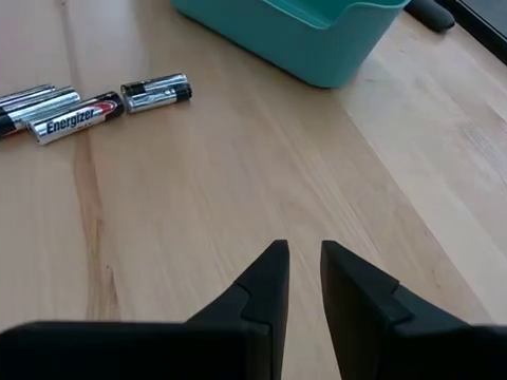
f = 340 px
Prompt: Is the silvery battery at column 4, row 122 in the direction the gripper goes when it moves right in the camera image?
Response: no

Prompt: To centre the silvery battery at column 4, row 122, which direction would be counterproductive to pan, left or right?
Response: right

